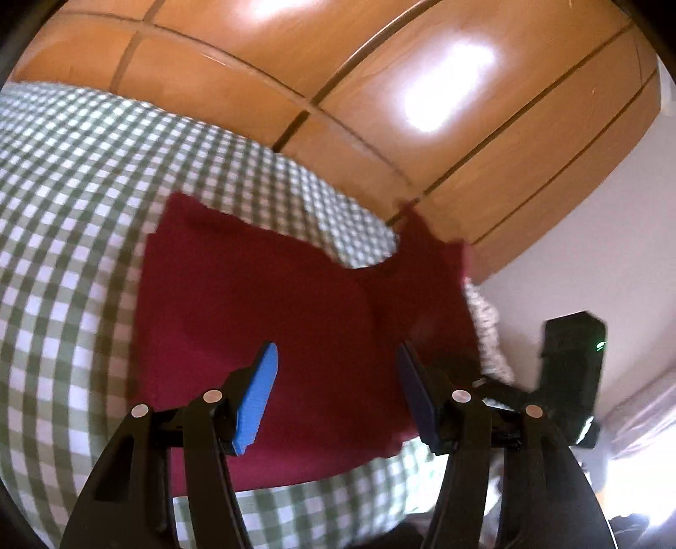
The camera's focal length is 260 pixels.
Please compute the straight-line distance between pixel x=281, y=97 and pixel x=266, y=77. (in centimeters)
5.0cm
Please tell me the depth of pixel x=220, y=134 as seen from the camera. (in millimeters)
375mm
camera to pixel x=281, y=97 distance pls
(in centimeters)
38.7cm
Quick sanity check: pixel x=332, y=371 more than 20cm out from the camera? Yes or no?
yes
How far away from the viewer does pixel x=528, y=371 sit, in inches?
32.2in
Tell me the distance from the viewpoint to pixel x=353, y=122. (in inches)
18.0in
